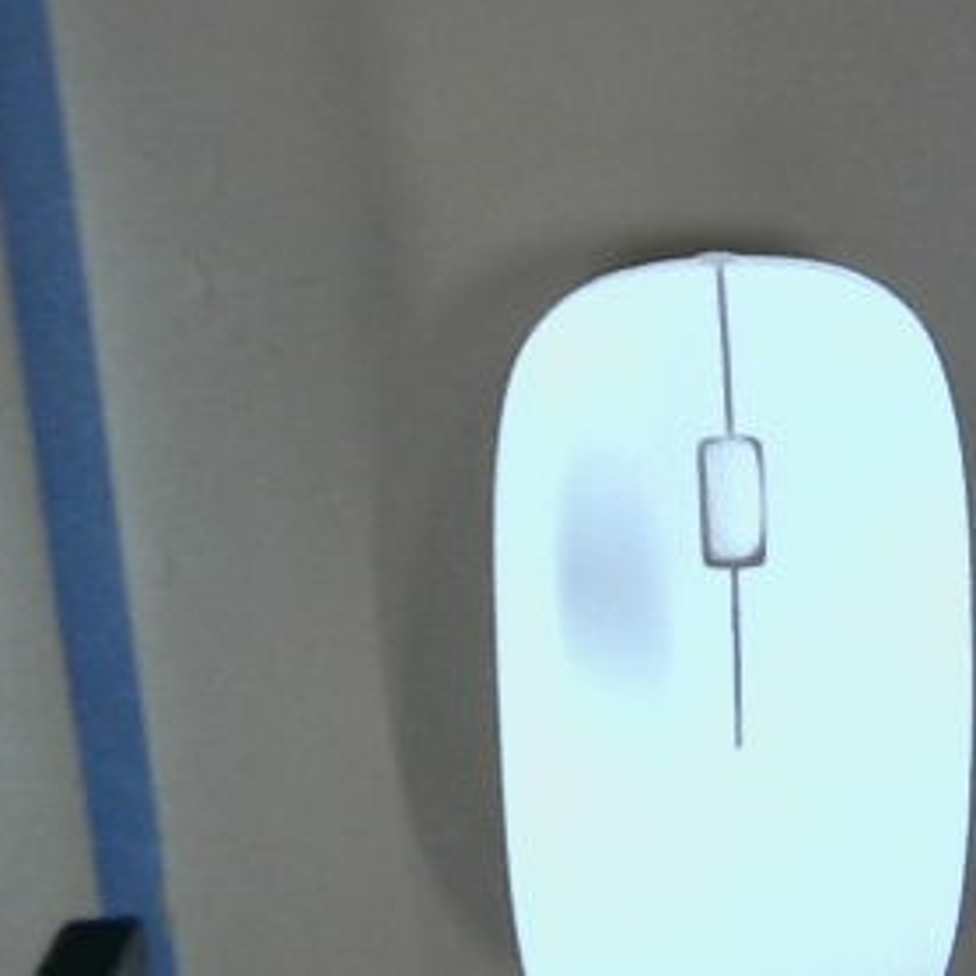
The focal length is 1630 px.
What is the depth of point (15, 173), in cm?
20.3
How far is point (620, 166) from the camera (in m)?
0.201
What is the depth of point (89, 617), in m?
0.219
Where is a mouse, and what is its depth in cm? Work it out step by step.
Position in the image: (729, 463)
Edge pixels: (498, 657), (970, 657)
Size in the image = 970 - 498 = 472 px
Physical size ≈ 5.7 cm
Depth = focal length * physical size / size in the image = 1630 * 5.7 / 472 = 19.7 cm
